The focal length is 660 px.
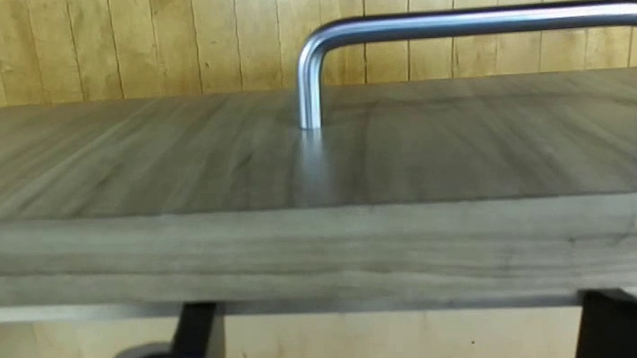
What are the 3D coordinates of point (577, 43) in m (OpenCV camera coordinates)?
(0.323, -0.167, 0.866)

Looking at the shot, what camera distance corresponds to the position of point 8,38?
889 millimetres

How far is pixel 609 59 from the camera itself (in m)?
0.870

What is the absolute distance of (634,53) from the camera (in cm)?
86.8

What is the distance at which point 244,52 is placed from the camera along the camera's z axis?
889 mm

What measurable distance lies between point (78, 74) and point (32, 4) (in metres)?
0.104

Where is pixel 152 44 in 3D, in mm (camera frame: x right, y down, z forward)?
(-222, -179, 888)

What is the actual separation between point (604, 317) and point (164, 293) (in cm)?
9.8

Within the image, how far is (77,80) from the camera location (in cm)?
90.6

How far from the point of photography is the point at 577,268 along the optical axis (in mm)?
139

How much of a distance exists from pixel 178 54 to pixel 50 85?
18.8 cm

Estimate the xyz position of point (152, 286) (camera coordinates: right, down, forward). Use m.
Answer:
(-0.036, 0.023, 0.140)

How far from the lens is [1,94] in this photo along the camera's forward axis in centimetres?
91.4

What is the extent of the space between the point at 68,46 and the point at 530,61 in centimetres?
60.7

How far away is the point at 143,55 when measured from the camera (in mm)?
893

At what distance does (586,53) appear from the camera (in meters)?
0.870
